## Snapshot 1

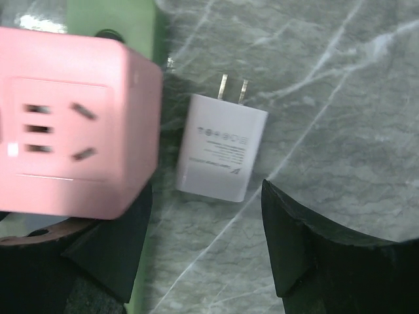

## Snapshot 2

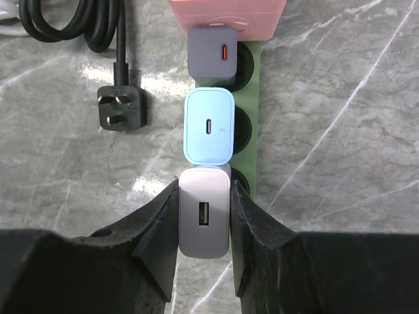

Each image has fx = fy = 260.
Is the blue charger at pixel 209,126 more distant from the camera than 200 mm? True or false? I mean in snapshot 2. False
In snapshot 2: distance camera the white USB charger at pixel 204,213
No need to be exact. Approx. 132 mm
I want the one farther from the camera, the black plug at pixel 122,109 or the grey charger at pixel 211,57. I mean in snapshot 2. The black plug
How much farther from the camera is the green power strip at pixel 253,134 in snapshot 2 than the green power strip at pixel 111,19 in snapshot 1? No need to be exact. 55 mm
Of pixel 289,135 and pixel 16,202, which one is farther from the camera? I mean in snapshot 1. Pixel 289,135
